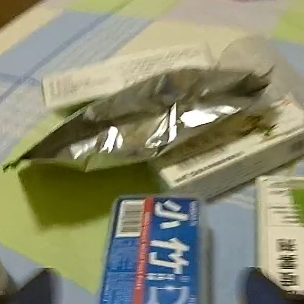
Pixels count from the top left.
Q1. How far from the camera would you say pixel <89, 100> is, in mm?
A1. 265 millimeters.

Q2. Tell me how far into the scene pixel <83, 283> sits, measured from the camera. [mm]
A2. 219 millimeters.

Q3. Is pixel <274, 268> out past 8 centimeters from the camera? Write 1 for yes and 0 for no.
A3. 1

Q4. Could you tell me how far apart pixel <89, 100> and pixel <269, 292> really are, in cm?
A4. 19.3 centimeters.

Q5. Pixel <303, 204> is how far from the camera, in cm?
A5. 21.1 centimeters.

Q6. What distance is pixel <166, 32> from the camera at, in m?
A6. 0.450 meters.

